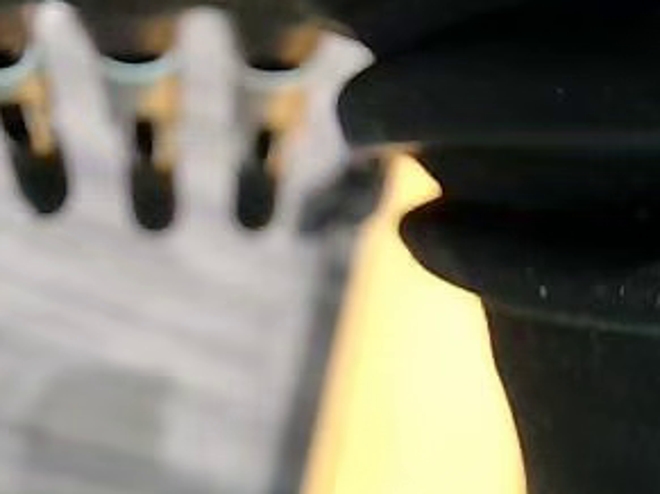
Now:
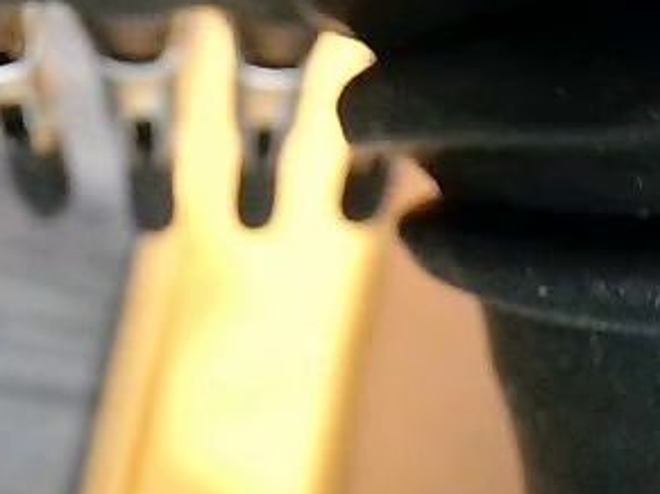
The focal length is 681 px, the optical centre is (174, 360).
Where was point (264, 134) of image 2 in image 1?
on the gripper
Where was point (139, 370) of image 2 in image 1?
out of view
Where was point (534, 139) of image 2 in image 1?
on the gripper
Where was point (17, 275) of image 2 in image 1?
out of view
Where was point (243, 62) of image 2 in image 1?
on the gripper
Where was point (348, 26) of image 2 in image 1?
on the gripper
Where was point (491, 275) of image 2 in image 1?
on the gripper
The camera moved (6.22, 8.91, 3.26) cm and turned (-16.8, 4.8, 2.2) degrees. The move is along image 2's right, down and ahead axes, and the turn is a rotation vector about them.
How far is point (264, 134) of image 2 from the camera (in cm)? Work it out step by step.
Match in image 1: it moves with the camera, so can't triangulate
Estimated depth ≈ 14.9 cm
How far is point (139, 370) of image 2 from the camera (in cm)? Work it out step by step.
Match in image 1: out of view, so can't triangulate
Estimated depth ≈ 43.8 cm
